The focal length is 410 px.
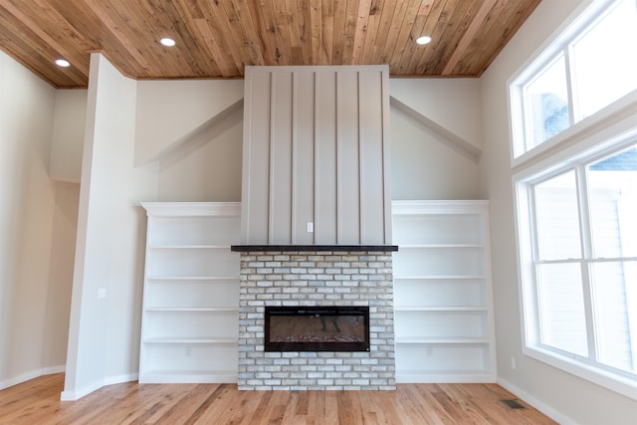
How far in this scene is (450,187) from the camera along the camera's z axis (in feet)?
17.2

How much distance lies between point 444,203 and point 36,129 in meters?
4.97

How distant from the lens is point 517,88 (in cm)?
419

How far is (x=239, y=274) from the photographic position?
496 centimetres

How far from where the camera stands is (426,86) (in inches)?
202

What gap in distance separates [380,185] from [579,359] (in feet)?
8.10

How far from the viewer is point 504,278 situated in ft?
14.5

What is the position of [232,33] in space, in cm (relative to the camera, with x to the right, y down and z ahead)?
(-87, -180, 409)

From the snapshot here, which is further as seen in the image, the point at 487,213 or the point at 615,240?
the point at 487,213

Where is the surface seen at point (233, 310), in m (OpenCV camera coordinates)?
(-1.00, 1.14, 4.75)

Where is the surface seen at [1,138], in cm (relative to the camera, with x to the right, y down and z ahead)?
(-341, -79, 437)

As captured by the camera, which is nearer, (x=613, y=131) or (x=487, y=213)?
(x=613, y=131)

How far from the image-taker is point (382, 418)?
3.55 metres

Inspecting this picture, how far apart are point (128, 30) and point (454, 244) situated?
4.29 m

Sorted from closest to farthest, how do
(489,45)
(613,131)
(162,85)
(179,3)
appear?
(613,131) → (179,3) → (489,45) → (162,85)

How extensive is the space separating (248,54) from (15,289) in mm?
3726

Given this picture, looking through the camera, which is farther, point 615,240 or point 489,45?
point 489,45

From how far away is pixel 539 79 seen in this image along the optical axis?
3.85 m

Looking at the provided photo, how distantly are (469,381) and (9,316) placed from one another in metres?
5.19

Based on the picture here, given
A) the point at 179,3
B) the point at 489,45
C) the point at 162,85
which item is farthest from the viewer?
the point at 162,85

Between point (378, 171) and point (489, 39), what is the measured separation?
177 cm

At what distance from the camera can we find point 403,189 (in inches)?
208

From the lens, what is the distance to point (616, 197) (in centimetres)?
289
